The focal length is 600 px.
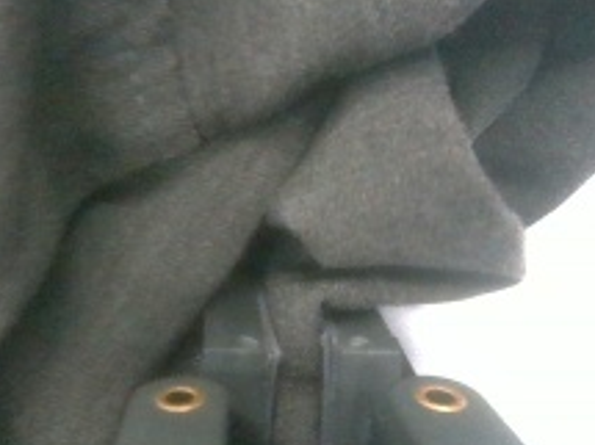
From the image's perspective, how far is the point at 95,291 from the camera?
9.7cm

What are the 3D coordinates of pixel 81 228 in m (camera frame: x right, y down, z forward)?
(-0.037, 0.001, 0.098)

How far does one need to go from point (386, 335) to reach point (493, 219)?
24mm

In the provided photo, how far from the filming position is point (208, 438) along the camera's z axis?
0.068 m

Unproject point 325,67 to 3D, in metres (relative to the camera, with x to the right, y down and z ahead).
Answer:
(0.004, -0.022, 0.089)

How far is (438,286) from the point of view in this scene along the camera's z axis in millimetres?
98

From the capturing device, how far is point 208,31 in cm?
8.9

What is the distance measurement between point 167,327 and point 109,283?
0.040 feet

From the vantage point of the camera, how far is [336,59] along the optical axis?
0.089 meters

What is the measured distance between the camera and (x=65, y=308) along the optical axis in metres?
0.098

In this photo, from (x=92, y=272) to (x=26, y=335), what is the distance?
0.057ft

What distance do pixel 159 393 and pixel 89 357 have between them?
0.027 m

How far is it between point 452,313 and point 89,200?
0.061 meters

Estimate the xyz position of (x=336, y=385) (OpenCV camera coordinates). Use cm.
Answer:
(0.6, 2.4, 8.9)

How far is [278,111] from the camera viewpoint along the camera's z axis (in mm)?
96

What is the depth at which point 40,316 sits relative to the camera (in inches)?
3.89

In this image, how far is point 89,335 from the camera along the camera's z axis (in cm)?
9.8

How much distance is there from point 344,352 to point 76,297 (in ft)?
0.150
